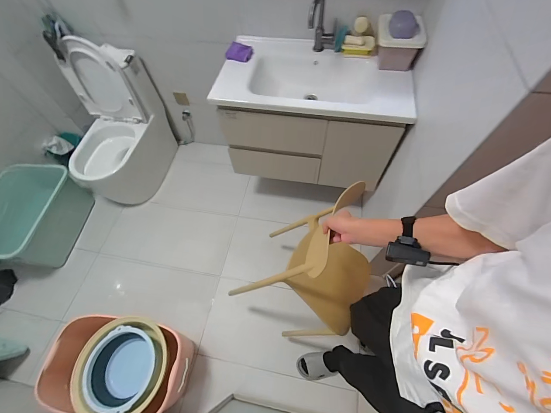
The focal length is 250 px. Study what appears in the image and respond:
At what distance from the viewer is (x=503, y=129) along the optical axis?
524 millimetres

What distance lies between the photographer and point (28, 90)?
1.38 meters

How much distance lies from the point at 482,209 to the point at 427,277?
0.629ft

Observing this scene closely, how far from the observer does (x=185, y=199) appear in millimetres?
1723

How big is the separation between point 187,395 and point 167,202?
1.07 m

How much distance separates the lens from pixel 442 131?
0.90 metres

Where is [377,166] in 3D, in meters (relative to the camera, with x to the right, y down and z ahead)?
(0.458, -0.180, 1.146)

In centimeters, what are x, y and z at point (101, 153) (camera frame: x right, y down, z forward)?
(-101.3, -30.6, 148.0)

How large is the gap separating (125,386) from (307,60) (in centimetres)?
153.4

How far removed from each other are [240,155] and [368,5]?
0.80 metres

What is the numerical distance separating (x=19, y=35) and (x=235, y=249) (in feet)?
4.88

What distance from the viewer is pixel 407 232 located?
47.5 centimetres

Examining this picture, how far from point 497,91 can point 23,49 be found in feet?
6.63

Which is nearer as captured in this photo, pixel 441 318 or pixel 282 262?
pixel 441 318

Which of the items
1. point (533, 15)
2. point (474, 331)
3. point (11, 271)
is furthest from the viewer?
point (11, 271)

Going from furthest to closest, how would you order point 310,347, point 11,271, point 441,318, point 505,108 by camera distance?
point 11,271 > point 310,347 > point 505,108 > point 441,318

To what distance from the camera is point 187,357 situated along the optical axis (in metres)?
1.04

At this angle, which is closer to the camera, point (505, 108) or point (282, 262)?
point (505, 108)

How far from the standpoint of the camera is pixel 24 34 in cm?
122.5

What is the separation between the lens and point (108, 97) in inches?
52.04

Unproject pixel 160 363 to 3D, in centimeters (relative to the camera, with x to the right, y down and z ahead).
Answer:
(-45.7, 62.4, 101.3)

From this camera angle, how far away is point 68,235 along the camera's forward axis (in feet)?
4.74
